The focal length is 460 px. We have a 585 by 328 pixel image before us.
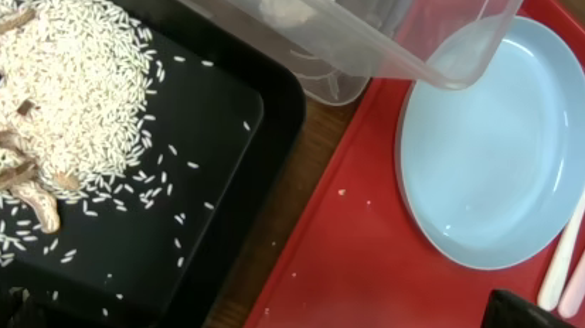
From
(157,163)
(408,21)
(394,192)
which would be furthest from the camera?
(394,192)

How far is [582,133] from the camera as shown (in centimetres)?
37.8

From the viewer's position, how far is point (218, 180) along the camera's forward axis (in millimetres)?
282

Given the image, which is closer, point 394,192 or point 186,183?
point 186,183

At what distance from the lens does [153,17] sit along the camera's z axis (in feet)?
0.814

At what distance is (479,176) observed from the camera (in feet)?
1.179

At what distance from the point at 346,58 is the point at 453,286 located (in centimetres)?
21.0

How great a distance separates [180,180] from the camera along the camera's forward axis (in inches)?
10.71

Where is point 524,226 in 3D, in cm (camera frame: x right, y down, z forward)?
(18.4, 5.0, 37.7)

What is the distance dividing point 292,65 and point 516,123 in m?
0.194

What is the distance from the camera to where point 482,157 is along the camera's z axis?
1.177 feet

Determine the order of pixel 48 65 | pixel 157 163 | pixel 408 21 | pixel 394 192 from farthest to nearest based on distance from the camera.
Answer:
1. pixel 394 192
2. pixel 408 21
3. pixel 157 163
4. pixel 48 65

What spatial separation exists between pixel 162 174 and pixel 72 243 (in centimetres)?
6.2

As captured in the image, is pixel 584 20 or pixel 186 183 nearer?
pixel 186 183

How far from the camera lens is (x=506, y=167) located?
0.369m

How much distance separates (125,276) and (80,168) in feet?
0.226

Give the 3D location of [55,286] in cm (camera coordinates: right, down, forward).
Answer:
(-13.3, 6.9, 25.1)

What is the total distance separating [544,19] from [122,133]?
12.85 inches

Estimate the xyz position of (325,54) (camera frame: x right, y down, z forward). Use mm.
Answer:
(19, -65, 270)

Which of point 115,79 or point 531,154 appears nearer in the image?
point 115,79

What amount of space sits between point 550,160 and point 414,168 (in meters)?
0.133

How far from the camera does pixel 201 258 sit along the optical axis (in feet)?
0.907

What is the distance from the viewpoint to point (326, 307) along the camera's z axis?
322 mm
